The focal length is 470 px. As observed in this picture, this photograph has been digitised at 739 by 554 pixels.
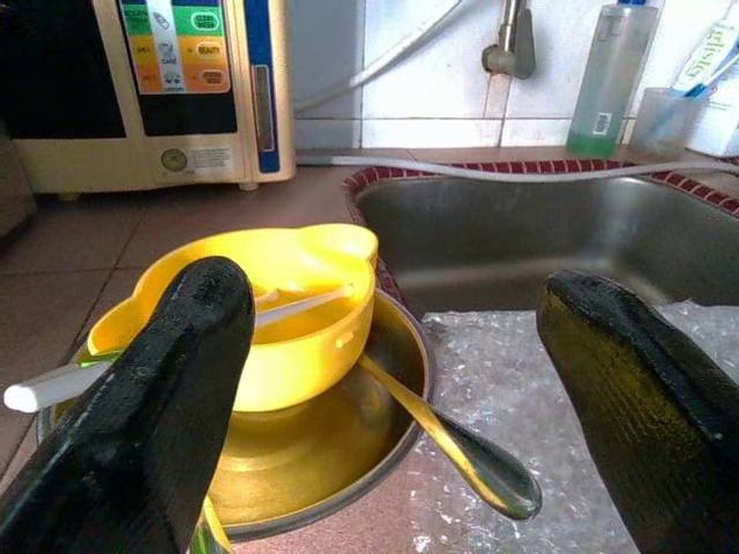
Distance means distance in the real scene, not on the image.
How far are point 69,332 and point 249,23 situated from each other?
0.793 feet

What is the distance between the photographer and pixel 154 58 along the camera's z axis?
330 mm

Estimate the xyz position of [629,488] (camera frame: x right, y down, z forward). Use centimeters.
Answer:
(4.1, 3.4, 7.4)

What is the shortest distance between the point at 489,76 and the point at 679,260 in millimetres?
308

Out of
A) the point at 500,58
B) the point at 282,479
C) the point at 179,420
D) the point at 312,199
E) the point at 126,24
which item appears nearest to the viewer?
the point at 179,420

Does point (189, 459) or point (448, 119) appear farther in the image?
point (448, 119)

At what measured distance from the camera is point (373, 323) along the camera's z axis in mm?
239

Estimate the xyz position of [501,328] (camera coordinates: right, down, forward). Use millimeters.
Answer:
(60, 25, 218)

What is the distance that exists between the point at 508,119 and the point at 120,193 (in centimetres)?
45.4

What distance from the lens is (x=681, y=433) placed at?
0.206 ft

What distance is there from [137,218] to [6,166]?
0.290 feet

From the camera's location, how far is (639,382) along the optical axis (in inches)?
2.81

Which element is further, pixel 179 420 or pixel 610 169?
pixel 610 169

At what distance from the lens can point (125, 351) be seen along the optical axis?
70 mm

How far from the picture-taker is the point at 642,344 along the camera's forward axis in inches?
2.88

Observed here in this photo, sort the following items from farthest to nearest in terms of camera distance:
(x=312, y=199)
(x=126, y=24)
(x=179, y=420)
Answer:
(x=312, y=199), (x=126, y=24), (x=179, y=420)

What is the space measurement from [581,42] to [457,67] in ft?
0.53

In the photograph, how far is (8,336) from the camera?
0.25m

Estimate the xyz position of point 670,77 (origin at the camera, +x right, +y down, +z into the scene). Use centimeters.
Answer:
(39.0, -25.9, 61.1)

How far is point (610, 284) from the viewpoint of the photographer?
3.63 inches

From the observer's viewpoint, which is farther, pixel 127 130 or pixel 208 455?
pixel 127 130

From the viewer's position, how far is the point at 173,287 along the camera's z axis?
0.09 meters

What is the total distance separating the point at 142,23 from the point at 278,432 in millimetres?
292
